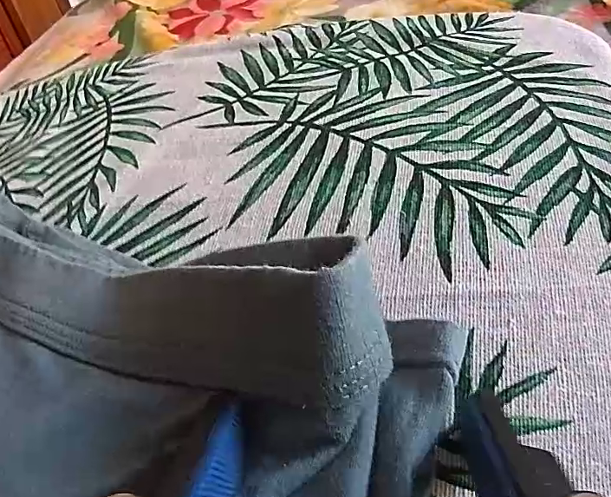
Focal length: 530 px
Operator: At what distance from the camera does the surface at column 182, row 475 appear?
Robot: 3.4 in
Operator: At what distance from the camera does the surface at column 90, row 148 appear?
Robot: 10.1 in
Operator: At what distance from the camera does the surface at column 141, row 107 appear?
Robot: 10.6 in
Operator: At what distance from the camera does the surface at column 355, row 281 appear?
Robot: 4.5 in
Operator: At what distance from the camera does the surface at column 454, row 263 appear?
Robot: 6.1 in
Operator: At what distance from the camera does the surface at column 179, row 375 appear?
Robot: 5.2 in
